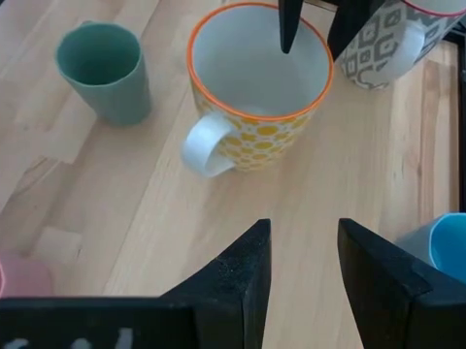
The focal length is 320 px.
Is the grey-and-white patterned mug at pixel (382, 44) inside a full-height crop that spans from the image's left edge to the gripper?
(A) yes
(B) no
(B) no
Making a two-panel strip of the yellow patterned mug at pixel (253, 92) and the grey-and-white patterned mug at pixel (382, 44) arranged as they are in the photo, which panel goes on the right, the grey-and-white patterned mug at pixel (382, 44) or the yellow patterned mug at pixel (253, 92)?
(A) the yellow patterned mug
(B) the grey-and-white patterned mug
(B) the grey-and-white patterned mug
